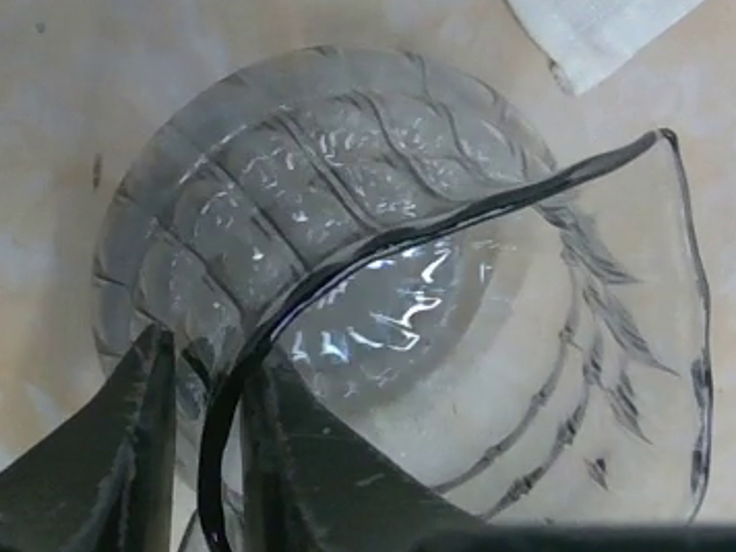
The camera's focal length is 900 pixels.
Estimate the distance from the camera to the surface at (133,135). Give it in metres. Reply in plain English.
About 0.196 m.
Estimate the distance from the camera to the surface at (443,321). Give it in metres. Reply in plain English.
About 0.229 m.
Estimate the distance from the camera to the surface at (664,366). Give it in metres. Reply in plain English.
About 0.255 m.
Estimate the distance from the camera to the surface at (598,302). Give it in metres. Reply in plain English.
About 0.243 m.
Estimate the distance from the camera to the surface at (249,395). Give it in metres. Reply in plain English.
About 0.119 m.
